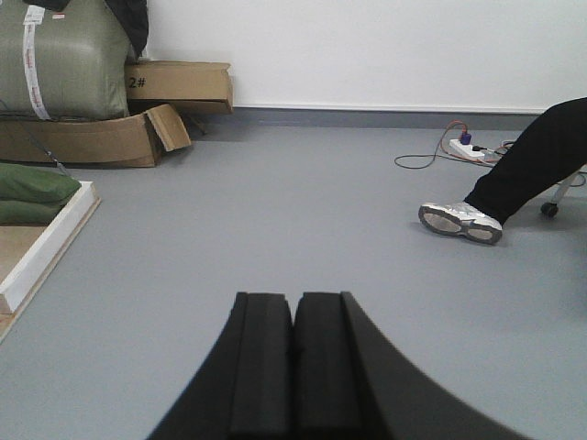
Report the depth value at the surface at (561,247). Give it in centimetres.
166.4 cm
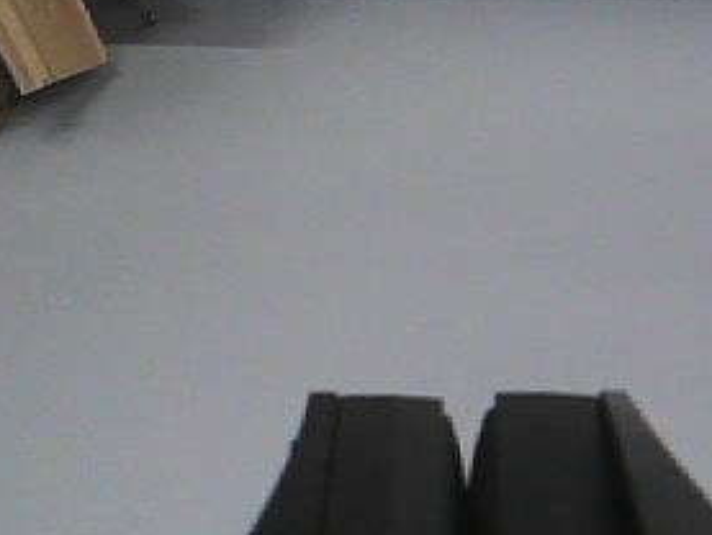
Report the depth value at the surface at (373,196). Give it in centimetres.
178.1 cm
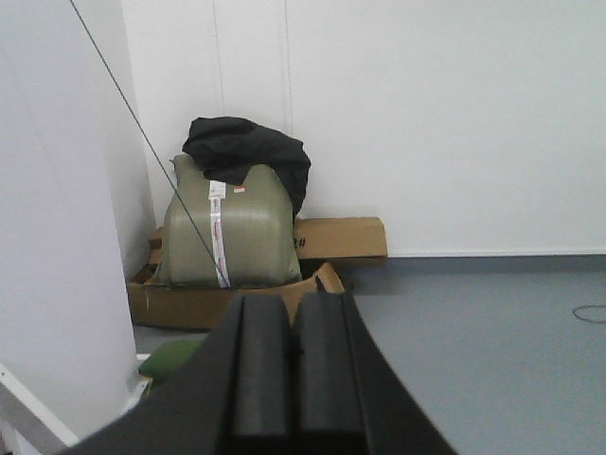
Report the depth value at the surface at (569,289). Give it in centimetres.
234.2 cm
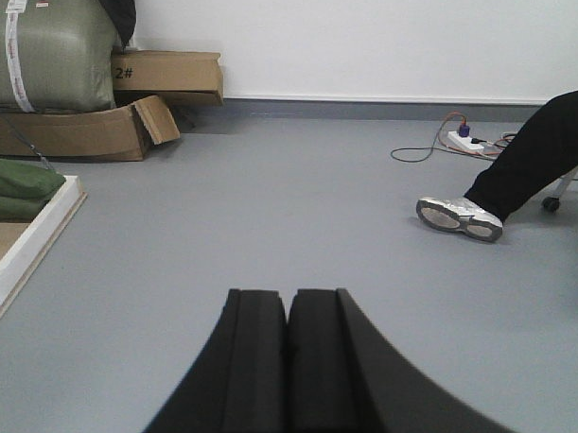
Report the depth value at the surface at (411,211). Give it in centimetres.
181.8 cm
